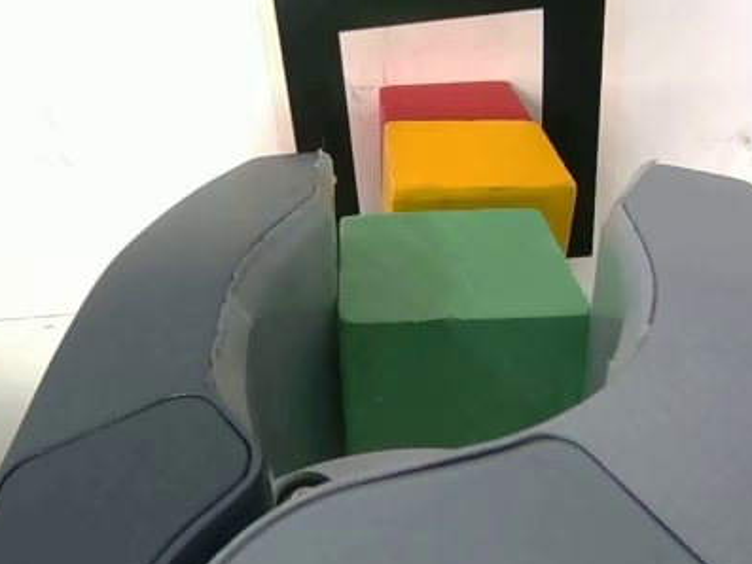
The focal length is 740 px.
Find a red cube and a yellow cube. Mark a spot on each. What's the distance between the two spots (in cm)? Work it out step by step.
Red cube: pixel (451, 101), depth: about 21.6 cm
Yellow cube: pixel (478, 165), depth: about 17.2 cm
Difference in the image plane: about 2.3 cm
Depth difference = 21.6 - 17.2 = 4.4 cm
Total distance = sqrt(difference in the image plane^2 + depth difference^2) = sqrt(2.3^2 + 4.4^2) = 5.0 cm
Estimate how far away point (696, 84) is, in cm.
22.9
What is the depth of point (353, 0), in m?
0.22
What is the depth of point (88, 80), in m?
0.23
